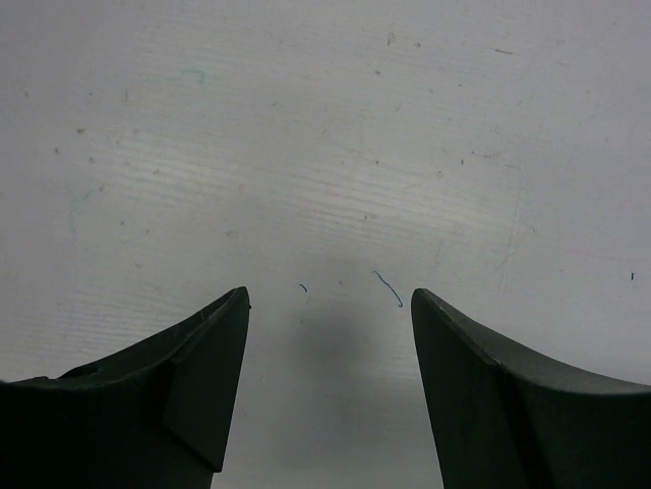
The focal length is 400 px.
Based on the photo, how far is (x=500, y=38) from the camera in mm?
218

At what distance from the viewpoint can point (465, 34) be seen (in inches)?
8.53

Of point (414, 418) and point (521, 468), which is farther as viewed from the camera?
point (414, 418)

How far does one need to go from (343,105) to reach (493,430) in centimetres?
17.8

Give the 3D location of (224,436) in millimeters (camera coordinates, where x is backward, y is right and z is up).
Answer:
(-118, -33, -55)

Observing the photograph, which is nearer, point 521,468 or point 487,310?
point 521,468

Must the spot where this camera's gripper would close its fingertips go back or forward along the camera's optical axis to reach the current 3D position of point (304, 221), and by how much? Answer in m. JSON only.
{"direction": "forward", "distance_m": 0.061}

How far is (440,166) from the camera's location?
214 mm

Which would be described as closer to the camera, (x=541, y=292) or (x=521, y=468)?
(x=521, y=468)

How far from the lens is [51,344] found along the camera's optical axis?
0.664 ft

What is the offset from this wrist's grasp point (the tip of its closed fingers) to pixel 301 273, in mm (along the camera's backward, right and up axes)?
(-60, -15, 6)

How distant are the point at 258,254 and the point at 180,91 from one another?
0.095m

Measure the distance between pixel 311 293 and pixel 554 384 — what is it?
0.503 ft

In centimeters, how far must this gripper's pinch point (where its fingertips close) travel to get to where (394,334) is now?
7.4

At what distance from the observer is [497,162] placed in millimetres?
216

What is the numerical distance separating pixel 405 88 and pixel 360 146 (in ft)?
0.132

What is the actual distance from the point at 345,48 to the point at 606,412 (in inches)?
8.33

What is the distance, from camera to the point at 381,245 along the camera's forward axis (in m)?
0.212

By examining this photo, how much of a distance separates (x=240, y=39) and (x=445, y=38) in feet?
0.362

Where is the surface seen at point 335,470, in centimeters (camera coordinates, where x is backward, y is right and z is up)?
(-20.7, 0.1, -11.4)

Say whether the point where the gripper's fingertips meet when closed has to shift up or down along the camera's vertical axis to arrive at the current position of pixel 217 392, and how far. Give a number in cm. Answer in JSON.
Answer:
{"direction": "down", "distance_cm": 2.1}

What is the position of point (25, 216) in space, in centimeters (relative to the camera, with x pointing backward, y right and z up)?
(-20.4, -15.9, 1.8)

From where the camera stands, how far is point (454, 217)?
21.4 cm

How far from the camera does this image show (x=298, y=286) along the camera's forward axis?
0.209 metres

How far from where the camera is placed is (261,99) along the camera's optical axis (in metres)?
0.211
